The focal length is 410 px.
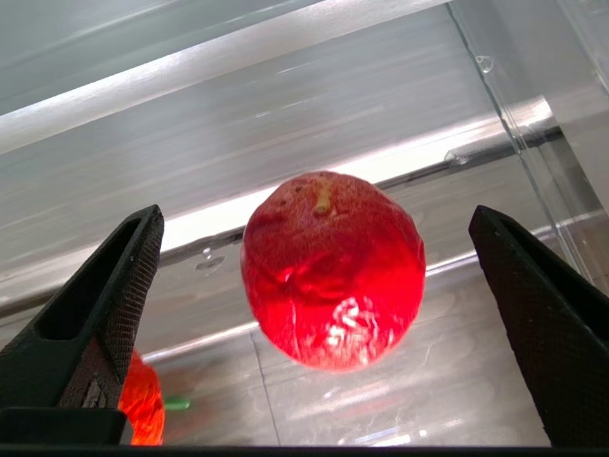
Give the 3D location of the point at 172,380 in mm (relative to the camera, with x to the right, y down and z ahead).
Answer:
(-89, 102, 269)

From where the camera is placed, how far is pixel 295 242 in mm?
142

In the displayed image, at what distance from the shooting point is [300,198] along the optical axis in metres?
0.15

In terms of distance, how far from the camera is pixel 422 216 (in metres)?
0.27

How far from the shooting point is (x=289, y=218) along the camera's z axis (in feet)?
0.48

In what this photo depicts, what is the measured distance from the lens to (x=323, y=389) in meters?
0.26

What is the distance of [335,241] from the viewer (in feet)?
0.46

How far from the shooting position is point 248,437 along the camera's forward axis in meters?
0.26

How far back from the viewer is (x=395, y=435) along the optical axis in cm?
25.4

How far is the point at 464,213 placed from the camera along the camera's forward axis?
272 mm
